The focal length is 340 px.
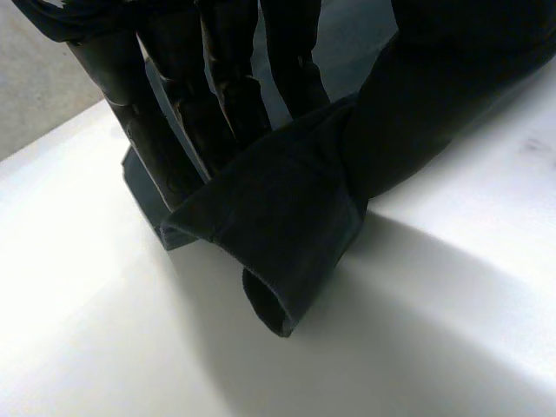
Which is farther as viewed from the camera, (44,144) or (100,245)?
(44,144)

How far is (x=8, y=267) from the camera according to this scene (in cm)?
23.3

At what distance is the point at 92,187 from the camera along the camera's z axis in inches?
11.09

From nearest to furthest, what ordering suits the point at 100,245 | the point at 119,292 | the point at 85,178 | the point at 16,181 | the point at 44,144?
the point at 119,292
the point at 100,245
the point at 85,178
the point at 16,181
the point at 44,144

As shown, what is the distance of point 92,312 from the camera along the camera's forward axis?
0.166 meters

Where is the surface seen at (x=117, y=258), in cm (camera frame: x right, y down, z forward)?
(-9.0, 2.6, 18.9)

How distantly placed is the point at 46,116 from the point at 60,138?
0.129 m

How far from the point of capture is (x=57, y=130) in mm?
558

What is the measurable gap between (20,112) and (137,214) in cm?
50.4

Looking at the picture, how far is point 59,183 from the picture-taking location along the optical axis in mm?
325

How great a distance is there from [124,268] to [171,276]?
33 millimetres

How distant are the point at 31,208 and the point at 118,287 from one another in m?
0.198

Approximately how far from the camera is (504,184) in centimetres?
13.1

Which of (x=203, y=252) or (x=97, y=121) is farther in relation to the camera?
(x=97, y=121)

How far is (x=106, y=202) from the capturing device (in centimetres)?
24.7

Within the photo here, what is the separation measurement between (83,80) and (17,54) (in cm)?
9.3

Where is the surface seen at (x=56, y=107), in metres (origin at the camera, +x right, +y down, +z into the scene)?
(-0.383, -0.179, 0.581)

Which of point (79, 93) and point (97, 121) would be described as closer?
point (97, 121)

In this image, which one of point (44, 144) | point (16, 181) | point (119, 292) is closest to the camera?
point (119, 292)

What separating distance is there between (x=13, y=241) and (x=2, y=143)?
1.319 feet

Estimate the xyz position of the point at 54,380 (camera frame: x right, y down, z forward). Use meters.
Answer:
(-0.095, 0.072, 0.144)

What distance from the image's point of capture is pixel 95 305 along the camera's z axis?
168mm

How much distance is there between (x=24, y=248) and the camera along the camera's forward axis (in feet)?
0.808
